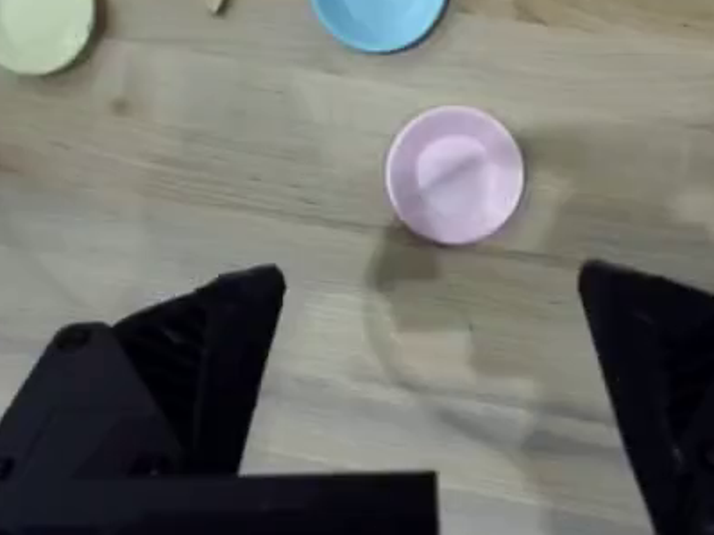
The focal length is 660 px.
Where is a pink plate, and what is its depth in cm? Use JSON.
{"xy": [457, 169], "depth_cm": 37.5}
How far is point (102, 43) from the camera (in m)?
0.395
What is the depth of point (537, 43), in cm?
37.4
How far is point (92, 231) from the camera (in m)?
0.406
